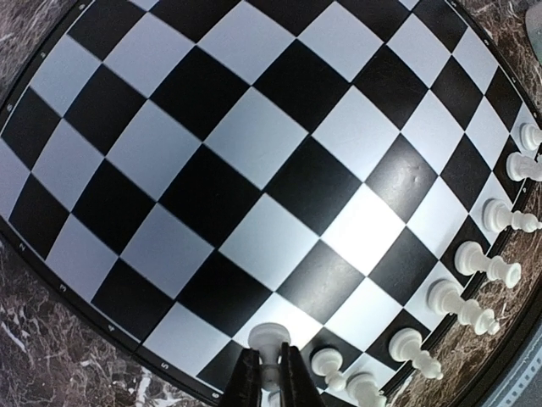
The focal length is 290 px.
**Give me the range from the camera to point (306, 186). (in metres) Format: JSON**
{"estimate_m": 0.123}

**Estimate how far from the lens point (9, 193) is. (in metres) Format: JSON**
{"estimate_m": 0.110}

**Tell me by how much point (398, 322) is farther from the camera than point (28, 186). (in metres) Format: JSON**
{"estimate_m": 0.024}

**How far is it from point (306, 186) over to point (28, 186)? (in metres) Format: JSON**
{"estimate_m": 0.135}

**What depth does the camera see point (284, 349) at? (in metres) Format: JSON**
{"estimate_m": 0.086}

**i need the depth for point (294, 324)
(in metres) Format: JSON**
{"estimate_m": 0.129}

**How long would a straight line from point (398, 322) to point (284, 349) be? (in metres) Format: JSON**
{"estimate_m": 0.083}

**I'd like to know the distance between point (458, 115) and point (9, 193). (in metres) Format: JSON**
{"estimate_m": 0.239}

